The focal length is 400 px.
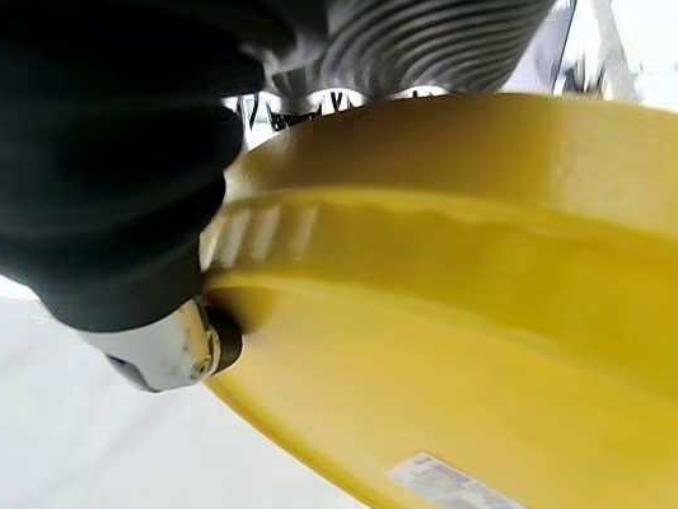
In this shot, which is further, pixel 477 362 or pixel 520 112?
pixel 477 362

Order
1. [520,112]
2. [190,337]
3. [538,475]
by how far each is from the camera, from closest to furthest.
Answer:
[520,112]
[190,337]
[538,475]

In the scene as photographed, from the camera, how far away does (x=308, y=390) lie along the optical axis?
0.437 ft

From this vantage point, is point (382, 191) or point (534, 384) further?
point (534, 384)

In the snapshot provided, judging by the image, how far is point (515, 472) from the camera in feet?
0.41

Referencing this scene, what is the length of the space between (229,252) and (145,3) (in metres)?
0.05

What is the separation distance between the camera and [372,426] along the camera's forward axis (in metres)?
0.14

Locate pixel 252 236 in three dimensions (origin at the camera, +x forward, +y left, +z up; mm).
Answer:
(80, 17, 4)

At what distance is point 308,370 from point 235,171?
0.207 feet

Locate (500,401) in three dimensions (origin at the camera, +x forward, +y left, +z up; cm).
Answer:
(9.8, -3.9, -3.6)

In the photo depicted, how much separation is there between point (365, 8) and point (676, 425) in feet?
0.30

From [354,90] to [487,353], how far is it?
0.07 meters

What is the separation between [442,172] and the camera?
0.204 feet

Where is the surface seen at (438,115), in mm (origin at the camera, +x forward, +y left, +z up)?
(69, -17, 23)

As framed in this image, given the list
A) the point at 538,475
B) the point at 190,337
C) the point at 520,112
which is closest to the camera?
the point at 520,112

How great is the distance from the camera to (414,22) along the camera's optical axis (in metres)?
0.07

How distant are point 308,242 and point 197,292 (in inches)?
1.07

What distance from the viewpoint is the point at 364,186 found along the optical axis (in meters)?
0.07

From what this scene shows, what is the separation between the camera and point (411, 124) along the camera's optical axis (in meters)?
0.07

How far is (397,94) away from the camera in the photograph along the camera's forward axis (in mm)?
94

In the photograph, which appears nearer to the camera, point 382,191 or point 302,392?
point 382,191

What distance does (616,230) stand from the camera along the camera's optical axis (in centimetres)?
5.0

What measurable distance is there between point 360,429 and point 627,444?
0.08 m
